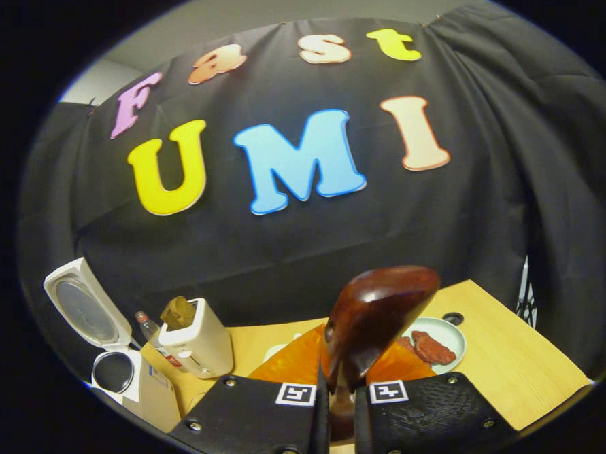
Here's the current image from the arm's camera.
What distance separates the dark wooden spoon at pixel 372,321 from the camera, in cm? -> Around 6 centimetres
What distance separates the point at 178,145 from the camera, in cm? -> Around 60 centimetres
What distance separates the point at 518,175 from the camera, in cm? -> Around 46 centimetres
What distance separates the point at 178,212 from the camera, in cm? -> Around 64 centimetres
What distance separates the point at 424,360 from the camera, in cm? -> Around 29 centimetres
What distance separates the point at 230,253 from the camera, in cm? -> Around 65 centimetres
